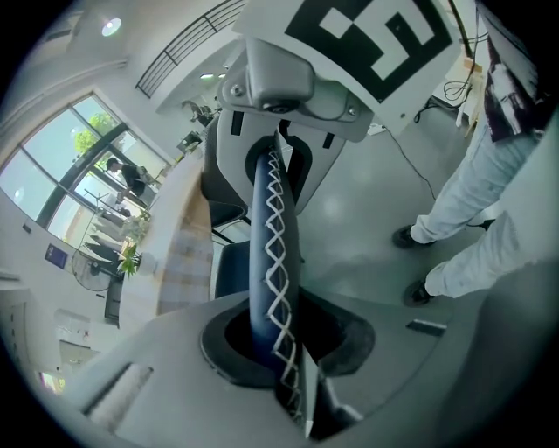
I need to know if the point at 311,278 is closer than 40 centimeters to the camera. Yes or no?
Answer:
no
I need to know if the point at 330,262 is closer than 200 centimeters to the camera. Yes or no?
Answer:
yes
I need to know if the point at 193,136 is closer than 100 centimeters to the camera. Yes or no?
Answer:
no
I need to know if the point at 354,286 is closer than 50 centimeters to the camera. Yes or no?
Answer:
no
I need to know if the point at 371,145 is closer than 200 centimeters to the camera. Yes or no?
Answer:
yes
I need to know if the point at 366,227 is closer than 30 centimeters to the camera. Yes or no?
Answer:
no
